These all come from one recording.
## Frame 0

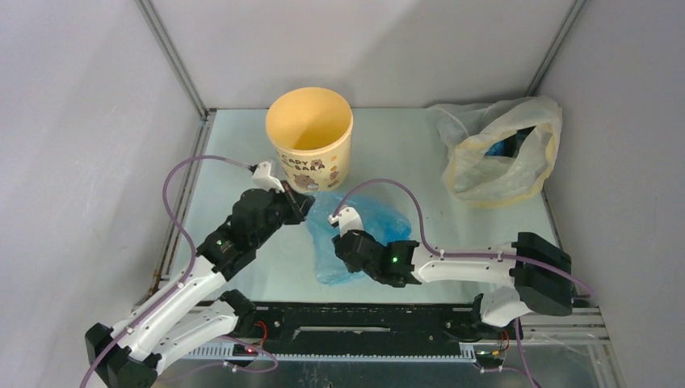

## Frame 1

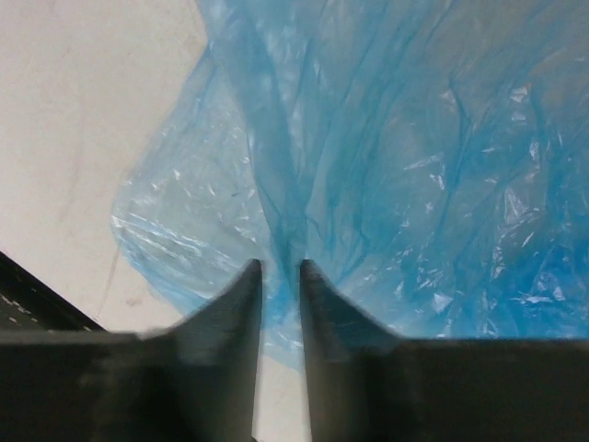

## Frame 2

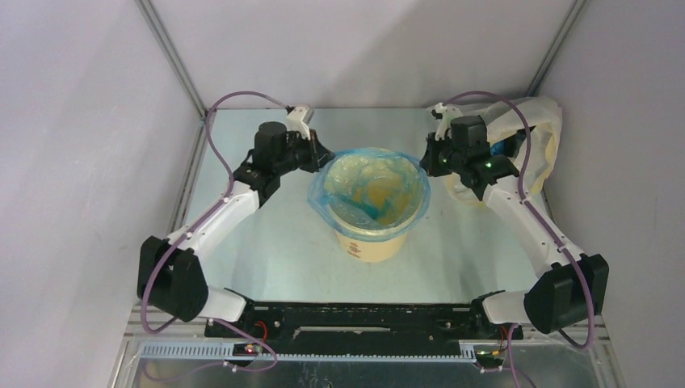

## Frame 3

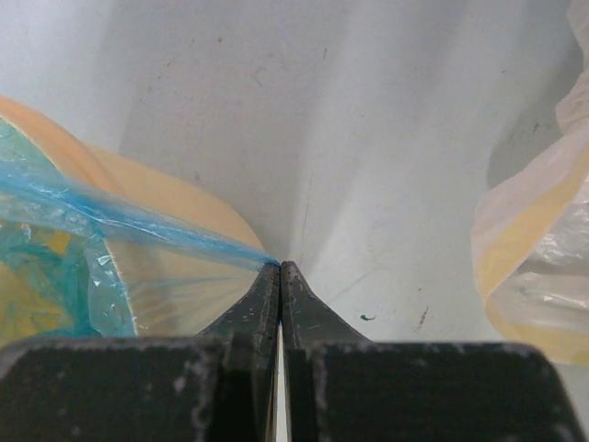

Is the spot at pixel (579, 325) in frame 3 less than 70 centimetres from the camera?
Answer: yep
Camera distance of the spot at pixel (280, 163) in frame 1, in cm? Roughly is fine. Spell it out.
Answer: twenty-three centimetres
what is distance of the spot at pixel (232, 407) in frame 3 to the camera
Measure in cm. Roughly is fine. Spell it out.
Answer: four centimetres
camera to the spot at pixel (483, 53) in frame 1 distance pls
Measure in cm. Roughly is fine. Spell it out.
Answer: twenty-three centimetres
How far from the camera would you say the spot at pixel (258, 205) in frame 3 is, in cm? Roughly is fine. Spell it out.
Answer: thirty-seven centimetres
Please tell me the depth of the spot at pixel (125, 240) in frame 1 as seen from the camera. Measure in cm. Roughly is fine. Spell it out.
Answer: twenty-four centimetres
